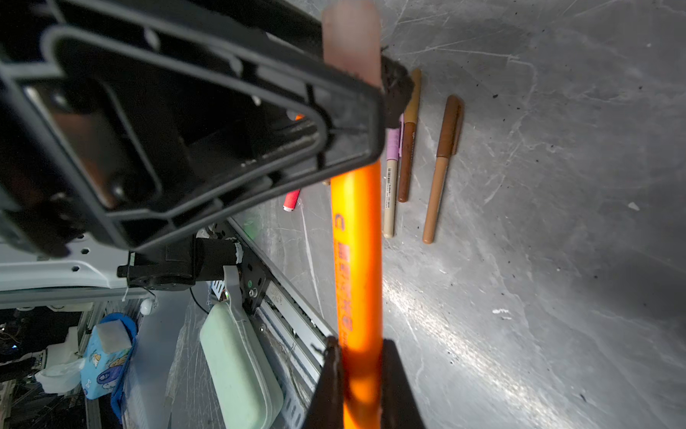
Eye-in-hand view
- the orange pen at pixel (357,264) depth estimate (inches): 2.9
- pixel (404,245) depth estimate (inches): 10.5
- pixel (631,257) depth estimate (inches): 6.3
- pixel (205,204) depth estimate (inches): 3.0
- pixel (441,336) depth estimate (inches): 9.2
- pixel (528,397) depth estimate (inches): 7.4
